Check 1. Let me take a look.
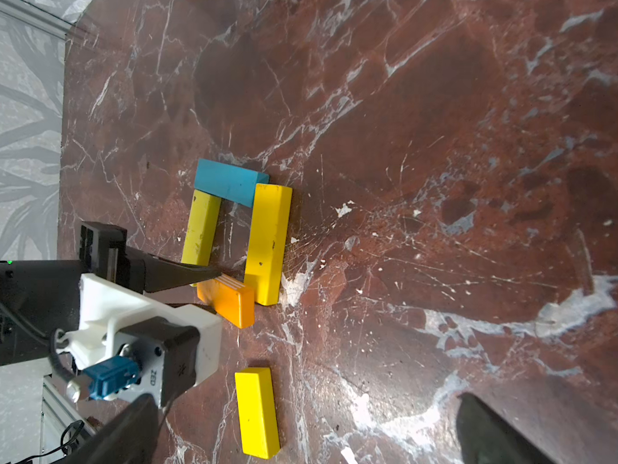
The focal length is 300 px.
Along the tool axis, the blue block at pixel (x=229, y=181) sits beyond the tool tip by 20 cm.
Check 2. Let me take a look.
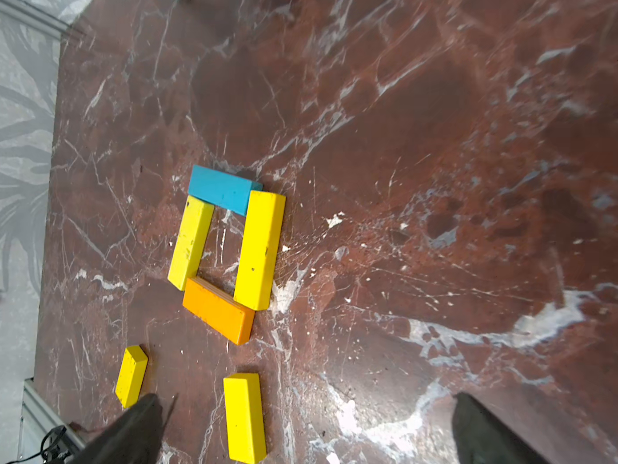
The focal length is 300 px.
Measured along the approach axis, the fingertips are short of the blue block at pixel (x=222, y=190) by 20 cm.
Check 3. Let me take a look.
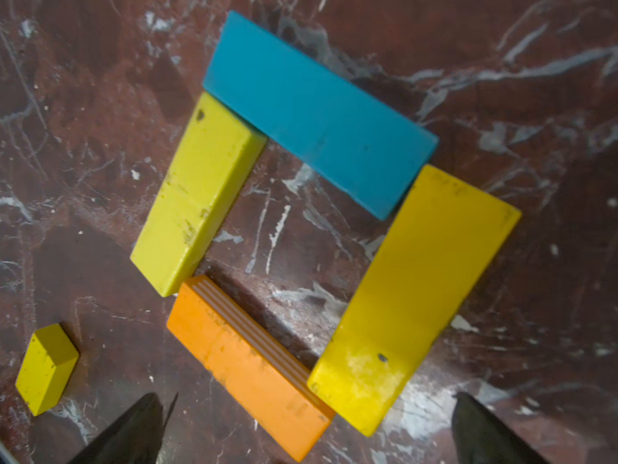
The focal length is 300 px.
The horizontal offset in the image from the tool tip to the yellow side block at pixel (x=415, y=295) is 4 cm right.
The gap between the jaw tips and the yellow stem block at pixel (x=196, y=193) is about 9 cm.
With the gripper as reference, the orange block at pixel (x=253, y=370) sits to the left.
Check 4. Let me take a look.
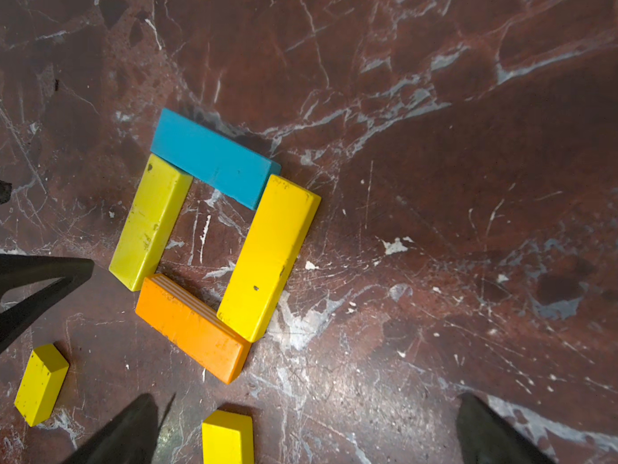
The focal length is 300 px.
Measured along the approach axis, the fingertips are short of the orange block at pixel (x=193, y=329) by 9 cm.
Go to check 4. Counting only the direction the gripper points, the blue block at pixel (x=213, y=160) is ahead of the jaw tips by 12 cm.
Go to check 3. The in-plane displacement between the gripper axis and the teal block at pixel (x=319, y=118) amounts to 0 cm right and 8 cm up.
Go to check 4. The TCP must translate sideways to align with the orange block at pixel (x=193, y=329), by 7 cm left.
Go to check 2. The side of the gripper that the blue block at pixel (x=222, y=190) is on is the left.
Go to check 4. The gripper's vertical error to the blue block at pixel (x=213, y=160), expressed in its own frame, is 4 cm up.
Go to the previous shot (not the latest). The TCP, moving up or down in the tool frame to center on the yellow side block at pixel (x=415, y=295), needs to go 3 cm up.
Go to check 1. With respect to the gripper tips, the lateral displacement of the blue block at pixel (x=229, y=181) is 7 cm left.
